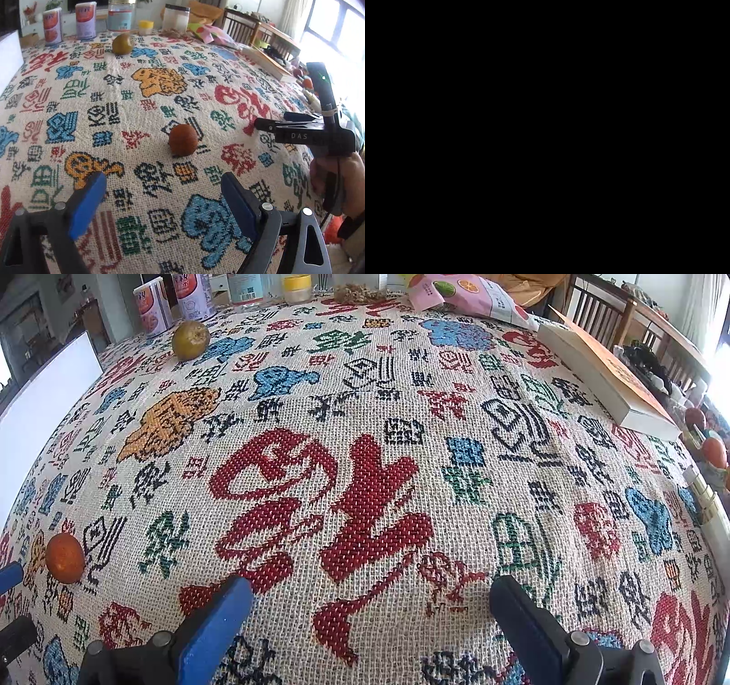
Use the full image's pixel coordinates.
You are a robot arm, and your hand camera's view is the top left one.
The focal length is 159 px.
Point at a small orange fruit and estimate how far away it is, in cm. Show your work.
Position in the image: (183, 140)
Opposite edges: (183, 124), (183, 156)
Apparent span = 156 − 124 = 32 px
True span ≈ 3.1 cm
Depth = focal length × true span / apparent span = 159 × 3.1 / 32 = 15.4 cm
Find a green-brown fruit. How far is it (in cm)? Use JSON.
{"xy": [122, 42], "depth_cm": 28.2}
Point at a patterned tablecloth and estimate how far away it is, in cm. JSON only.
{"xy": [138, 103], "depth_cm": 20.4}
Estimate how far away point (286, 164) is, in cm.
16.7
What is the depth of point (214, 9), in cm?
168.8
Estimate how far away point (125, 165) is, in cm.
14.2
